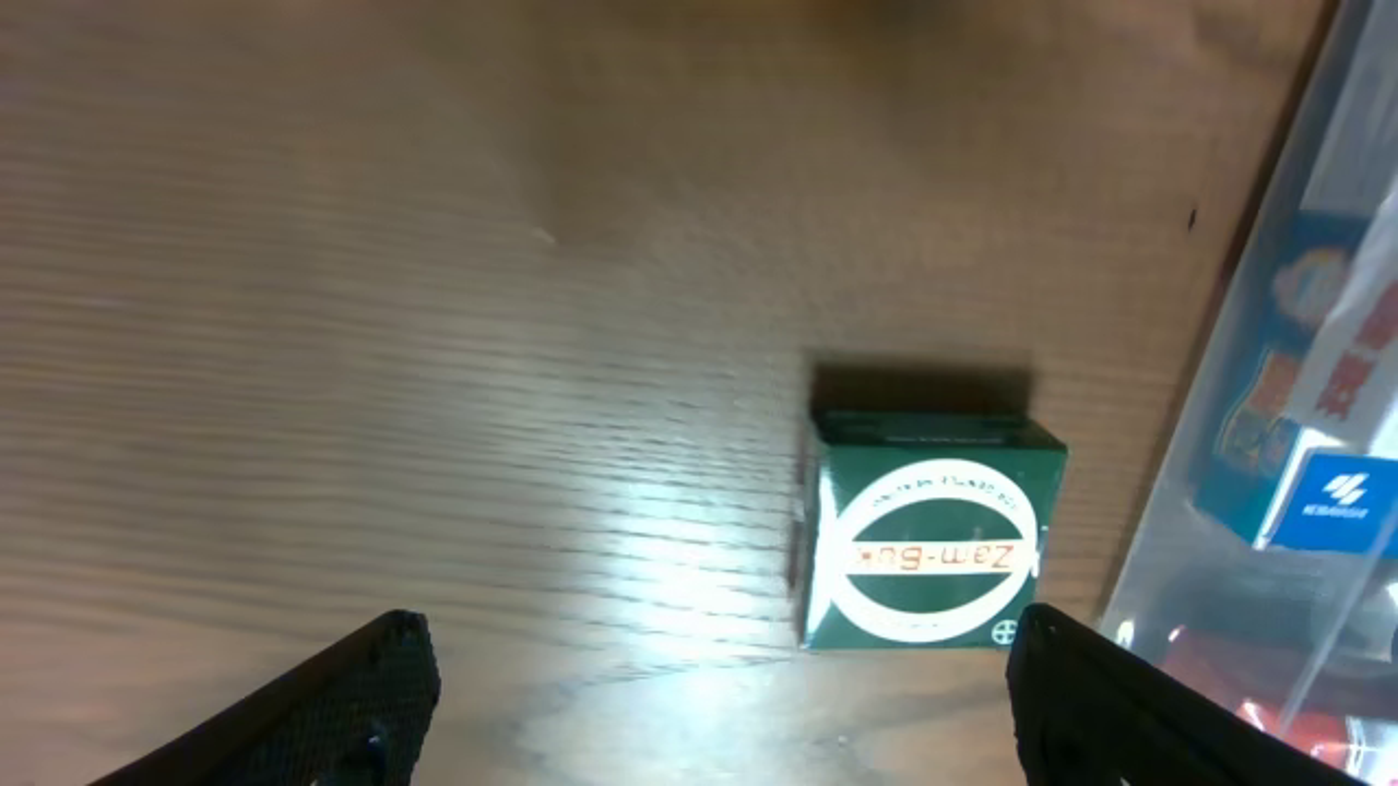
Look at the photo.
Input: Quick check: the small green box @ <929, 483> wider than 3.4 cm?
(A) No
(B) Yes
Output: (B)
